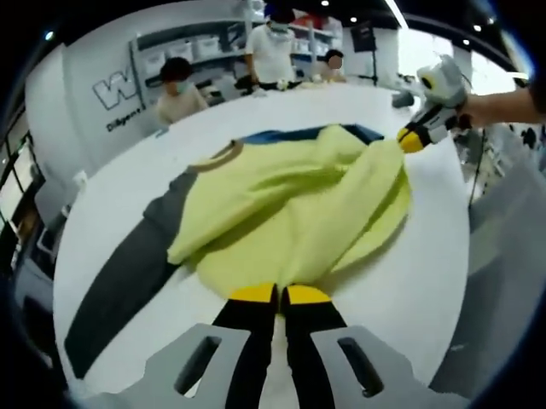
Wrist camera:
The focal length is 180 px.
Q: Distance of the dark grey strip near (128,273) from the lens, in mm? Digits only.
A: 167
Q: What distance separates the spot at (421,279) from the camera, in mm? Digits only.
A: 129
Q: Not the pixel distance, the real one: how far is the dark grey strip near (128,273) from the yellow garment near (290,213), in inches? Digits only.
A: 9.1
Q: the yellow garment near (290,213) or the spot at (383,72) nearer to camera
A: yellow garment near (290,213)
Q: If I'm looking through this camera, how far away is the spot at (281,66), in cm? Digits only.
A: 120.3
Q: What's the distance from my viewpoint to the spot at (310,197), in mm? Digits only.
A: 223
